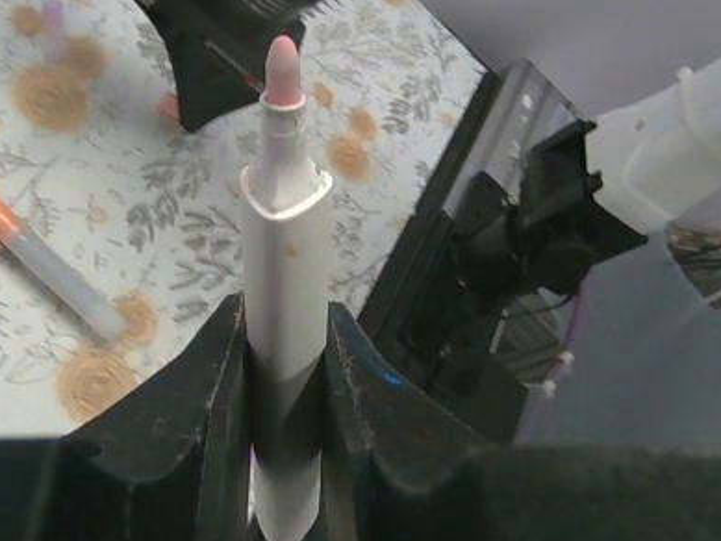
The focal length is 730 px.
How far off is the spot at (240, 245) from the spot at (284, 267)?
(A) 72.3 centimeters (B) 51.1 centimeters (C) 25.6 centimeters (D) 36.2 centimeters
(D) 36.2 centimeters
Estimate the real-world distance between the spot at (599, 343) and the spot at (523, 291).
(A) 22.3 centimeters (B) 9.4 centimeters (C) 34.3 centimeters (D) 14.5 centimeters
(D) 14.5 centimeters
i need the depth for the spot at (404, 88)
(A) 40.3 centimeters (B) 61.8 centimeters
(B) 61.8 centimeters
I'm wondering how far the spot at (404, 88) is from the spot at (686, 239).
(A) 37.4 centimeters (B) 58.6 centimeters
(A) 37.4 centimeters
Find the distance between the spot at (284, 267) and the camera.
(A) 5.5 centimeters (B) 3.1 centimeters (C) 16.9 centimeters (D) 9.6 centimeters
(D) 9.6 centimeters
